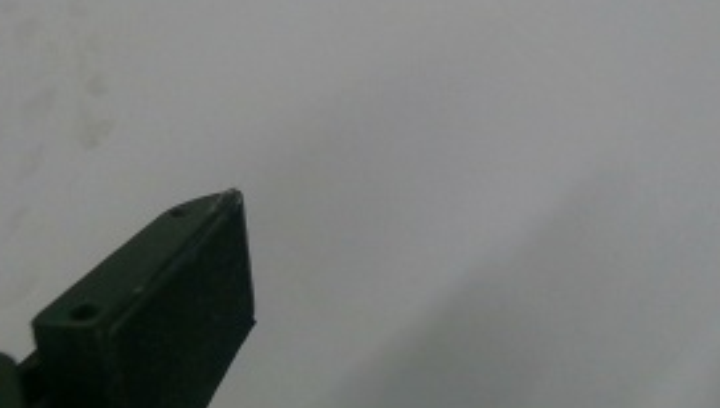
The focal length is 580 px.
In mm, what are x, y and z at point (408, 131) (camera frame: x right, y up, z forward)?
(16, 23, 178)

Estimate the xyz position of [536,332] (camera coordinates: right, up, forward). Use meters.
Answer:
(0.044, -0.032, 0.139)

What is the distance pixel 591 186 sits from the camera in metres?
0.154

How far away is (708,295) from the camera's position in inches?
5.24

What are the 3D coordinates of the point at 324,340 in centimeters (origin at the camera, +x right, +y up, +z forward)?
(-0.9, -3.5, 15.2)

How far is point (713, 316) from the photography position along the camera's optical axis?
0.130 metres

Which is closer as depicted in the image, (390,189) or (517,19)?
(390,189)

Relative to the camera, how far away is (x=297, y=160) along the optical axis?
0.183 meters

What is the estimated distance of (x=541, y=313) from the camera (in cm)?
14.1

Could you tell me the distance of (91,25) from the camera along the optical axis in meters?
0.236

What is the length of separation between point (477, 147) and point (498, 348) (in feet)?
0.198

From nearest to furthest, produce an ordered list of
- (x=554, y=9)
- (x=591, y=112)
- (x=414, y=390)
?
(x=414, y=390)
(x=591, y=112)
(x=554, y=9)

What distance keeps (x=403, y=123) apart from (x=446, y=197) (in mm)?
31

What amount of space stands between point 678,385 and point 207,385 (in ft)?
0.341

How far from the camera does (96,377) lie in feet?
0.216

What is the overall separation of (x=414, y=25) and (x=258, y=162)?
7.2 cm

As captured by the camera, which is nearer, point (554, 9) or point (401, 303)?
point (401, 303)

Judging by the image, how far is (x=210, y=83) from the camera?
207 millimetres

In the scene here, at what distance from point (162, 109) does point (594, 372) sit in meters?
0.160

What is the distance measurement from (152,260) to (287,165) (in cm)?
10.7

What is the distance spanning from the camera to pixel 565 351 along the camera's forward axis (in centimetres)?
13.6

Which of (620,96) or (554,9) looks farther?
(554,9)

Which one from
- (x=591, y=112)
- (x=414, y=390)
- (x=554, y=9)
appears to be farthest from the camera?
(x=554, y=9)
